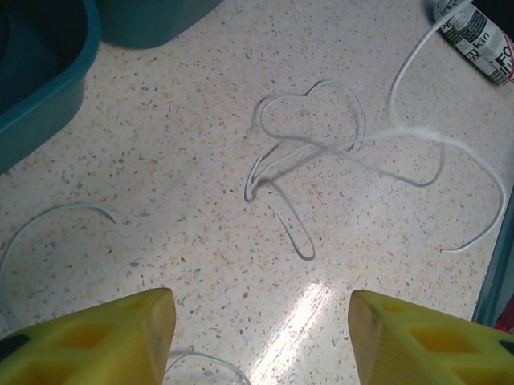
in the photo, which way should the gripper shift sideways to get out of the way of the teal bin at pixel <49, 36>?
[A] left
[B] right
B
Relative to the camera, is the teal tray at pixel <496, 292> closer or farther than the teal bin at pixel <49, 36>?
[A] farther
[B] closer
A
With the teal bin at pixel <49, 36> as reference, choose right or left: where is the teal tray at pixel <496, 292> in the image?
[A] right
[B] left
A
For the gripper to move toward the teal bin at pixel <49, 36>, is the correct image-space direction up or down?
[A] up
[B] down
A
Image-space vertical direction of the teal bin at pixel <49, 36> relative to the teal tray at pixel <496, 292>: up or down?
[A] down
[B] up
B
